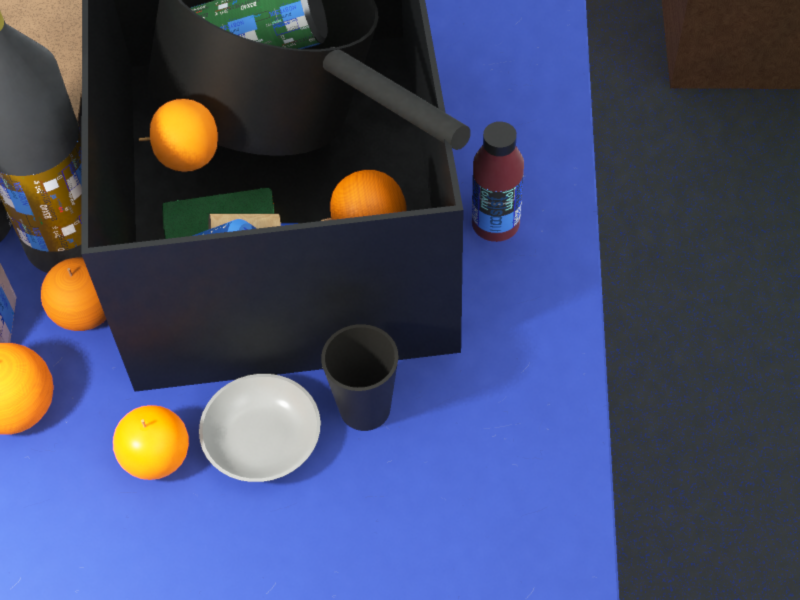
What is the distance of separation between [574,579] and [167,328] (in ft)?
1.32

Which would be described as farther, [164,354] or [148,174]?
[148,174]

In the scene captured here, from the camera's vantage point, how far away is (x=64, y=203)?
1.26 metres

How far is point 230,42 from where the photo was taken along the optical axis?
121.1 centimetres

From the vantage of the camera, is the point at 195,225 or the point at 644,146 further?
the point at 644,146

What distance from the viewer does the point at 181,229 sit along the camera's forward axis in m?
1.34

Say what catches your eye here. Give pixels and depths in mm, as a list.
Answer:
- bowl (259, 427): 1246 mm
- pot (281, 81): 1234 mm

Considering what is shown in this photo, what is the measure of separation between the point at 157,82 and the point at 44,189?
14.7cm

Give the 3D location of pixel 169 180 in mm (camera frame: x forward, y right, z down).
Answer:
(1402, -231, -120)

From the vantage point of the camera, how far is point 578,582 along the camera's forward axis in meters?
1.16

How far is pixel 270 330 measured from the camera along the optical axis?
1.22 metres

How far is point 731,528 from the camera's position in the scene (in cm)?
213.4

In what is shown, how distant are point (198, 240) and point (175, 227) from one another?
252 mm

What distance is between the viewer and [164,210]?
53.13 inches

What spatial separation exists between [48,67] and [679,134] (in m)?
1.61

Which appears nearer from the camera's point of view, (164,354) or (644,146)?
(164,354)

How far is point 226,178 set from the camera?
140.1 centimetres

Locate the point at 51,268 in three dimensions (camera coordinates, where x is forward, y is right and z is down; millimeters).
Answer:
(1338, -333, -30)
